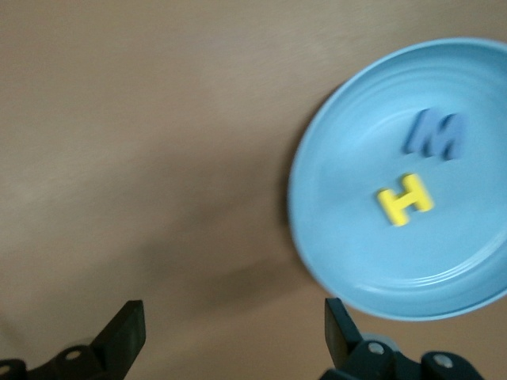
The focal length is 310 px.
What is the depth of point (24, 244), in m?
0.24
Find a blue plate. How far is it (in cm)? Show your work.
Position in the image: (317, 237)
Endpoints: (397, 51), (397, 319)
Span in pixels = 319 − 51 = 268 px
Physical span ≈ 19.0 cm
Distance from the camera = focal length × physical span / span in pixels = 310 × 19.0 / 268 = 22.0 cm
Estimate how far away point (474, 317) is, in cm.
26.1
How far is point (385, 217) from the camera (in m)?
0.23
